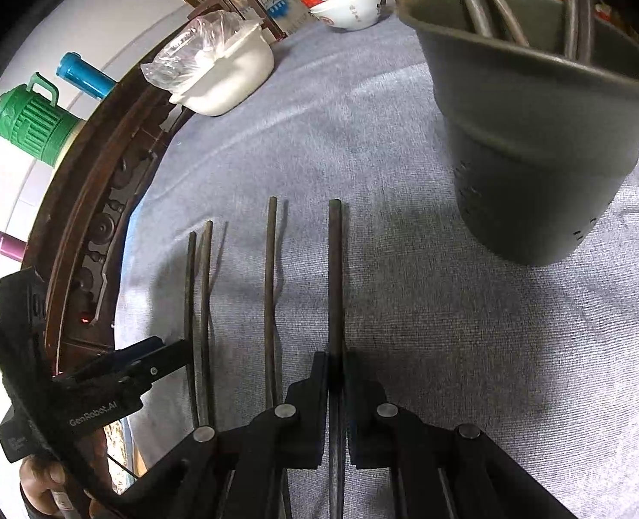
**Estimate the camera's range to point <162, 282>.
A: 25.7 cm
B: 15.3 cm
C: 9.1 cm**
A

**Need the closer of point <399, 107> and point <384, 362> to the camera.
A: point <384, 362>
B: point <399, 107>**
A

**Point <321, 329> or point <399, 328>, which one's closer?
A: point <321, 329>
B: point <399, 328>**
B

**Give the depth of point <416, 138> relative to the camera.
A: 83.6 cm
B: 47.7 cm
C: 27.2 cm
D: 15.5 cm**
D

